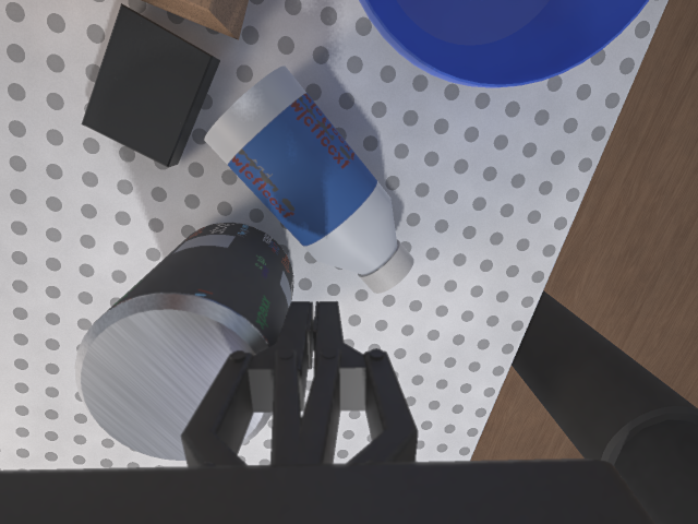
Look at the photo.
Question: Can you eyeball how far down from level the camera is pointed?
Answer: 70°

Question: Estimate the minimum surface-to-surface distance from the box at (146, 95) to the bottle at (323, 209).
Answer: 0.6 inches

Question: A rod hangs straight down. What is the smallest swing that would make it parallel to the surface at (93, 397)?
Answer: 90°

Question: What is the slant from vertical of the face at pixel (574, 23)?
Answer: 37°

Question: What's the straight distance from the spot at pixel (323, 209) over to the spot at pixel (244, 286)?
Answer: 2.0 inches

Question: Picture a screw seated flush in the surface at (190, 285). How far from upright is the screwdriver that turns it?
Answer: 90°

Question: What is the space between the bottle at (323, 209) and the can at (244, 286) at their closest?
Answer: 0.6 inches

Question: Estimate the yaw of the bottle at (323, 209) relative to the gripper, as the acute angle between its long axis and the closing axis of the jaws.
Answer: 50°

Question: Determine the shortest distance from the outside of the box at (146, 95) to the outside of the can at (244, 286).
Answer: 1.4 inches

